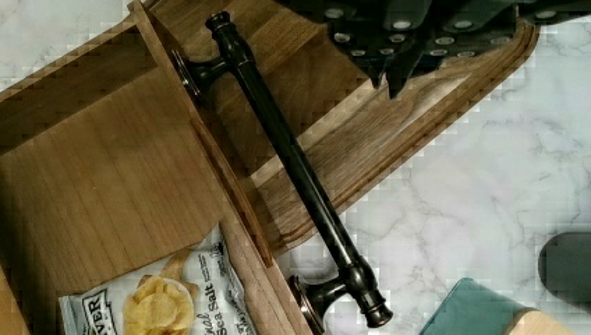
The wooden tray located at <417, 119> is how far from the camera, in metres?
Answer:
0.444
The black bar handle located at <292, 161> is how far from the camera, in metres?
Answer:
0.379
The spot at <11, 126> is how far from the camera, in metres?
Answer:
0.422
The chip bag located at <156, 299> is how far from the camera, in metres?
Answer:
0.385
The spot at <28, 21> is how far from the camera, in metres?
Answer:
0.496
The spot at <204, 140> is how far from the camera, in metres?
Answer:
0.361
